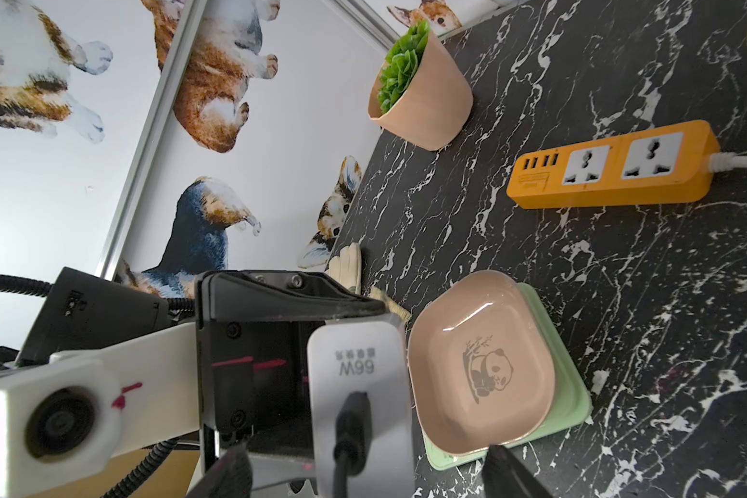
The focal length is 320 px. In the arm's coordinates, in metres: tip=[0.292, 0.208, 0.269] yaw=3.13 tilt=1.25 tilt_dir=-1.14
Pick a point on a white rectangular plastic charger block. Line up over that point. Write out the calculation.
White rectangular plastic charger block: at (370, 346)
Where the gripper would land: (370, 462)
Gap right in the picture: about 0.017 m
Gap up in the picture: about 0.025 m
Picture right, in the arm's axes = (cos(yaw), sin(yaw)) = (cos(3.13), sin(3.13)) = (-1.000, 0.012)
Picture up, in the arm's axes = (-sin(yaw), cos(yaw)) = (-0.012, -1.000)
Move = gap right * picture right + gap up * picture up = 0.017 * (-1.000, 0.012) + 0.025 * (-0.012, -1.000) = (-0.017, -0.025) m
New position = tip + move = (0.292, 0.208) + (-0.017, -0.025) = (0.275, 0.183) m
Length of the move = sqrt((-0.017)^2 + (-0.025)^2) = 0.030 m
Already lined up (within 0.02 m)? 0.030 >= 0.02, so no
